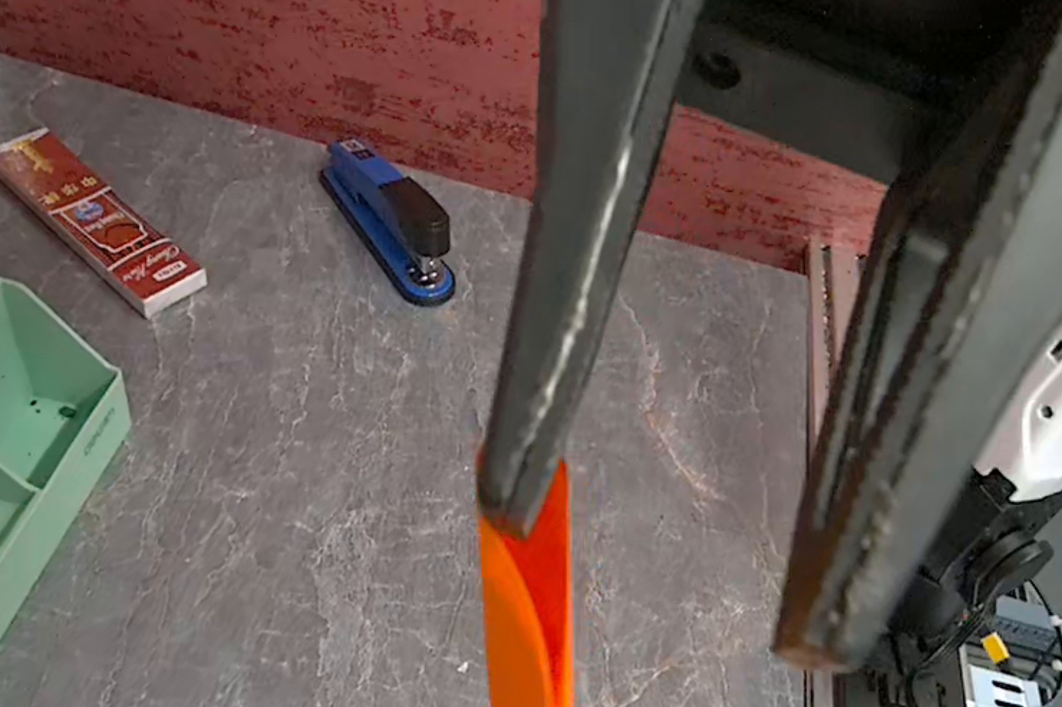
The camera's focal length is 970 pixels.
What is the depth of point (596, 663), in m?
0.529
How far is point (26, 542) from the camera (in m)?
0.490
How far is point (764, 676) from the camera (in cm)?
54.0
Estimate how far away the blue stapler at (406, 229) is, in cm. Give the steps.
True span ≈ 14.7 cm
Edges: (343, 139), (452, 294)
Apparent span = sqrt((452 - 343)^2 + (294 - 139)^2) = 189 px
Distance from the camera = focal length * true span / apparent span = 970 * 14.7 / 189 = 75.4 cm
